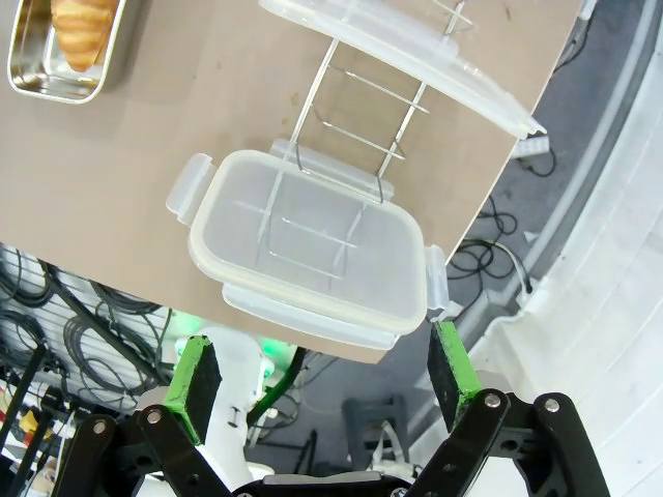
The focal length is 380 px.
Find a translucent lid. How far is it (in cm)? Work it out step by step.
Position in the image: (311, 243)
Edges: (202, 202), (424, 281)
Size in pixels = sqrt((424 - 202)^2 + (281 - 202)^2) = 236 px
Actual size: about 18.1 cm
Depth = focal length * actual size / size in pixels = 380 * 18.1 / 236 = 29.1 cm
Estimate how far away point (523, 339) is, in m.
1.445
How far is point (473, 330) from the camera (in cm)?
168.5
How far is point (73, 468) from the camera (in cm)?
6.7
